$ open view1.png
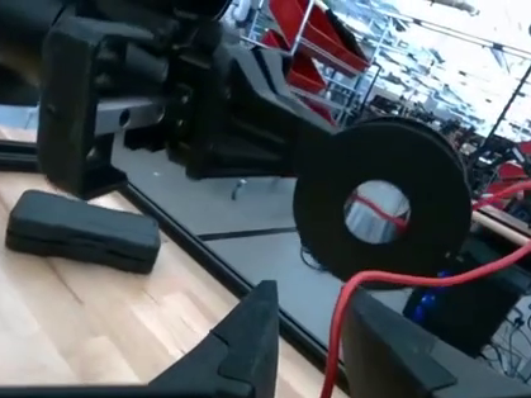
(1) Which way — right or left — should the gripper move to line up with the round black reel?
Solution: right
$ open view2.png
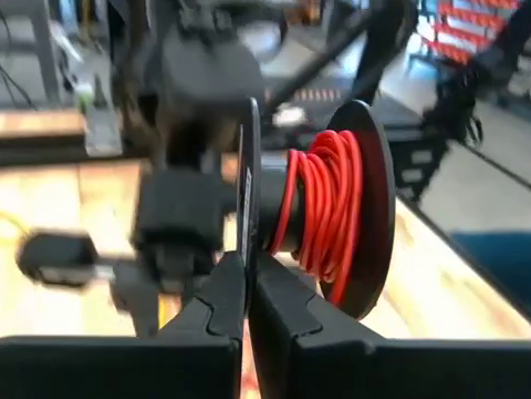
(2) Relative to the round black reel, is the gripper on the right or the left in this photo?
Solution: left
